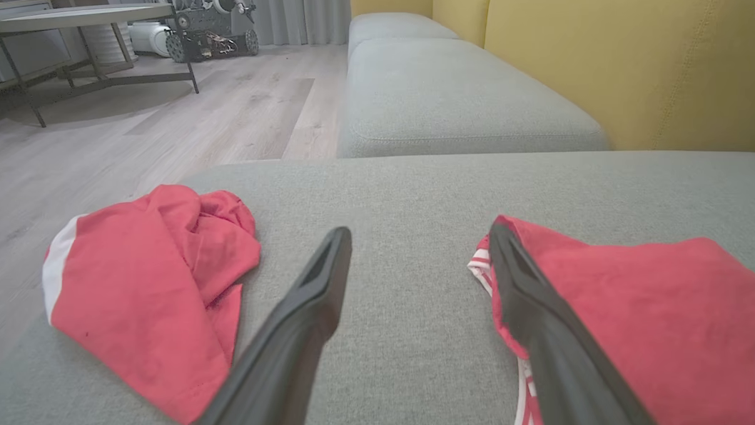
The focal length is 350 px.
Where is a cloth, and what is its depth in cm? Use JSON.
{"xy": [149, 257], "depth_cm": 24.7}
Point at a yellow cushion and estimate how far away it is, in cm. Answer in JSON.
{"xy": [669, 31], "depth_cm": 61.9}
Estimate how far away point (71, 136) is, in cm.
143.8
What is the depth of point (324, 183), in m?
0.426
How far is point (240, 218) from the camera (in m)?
0.324
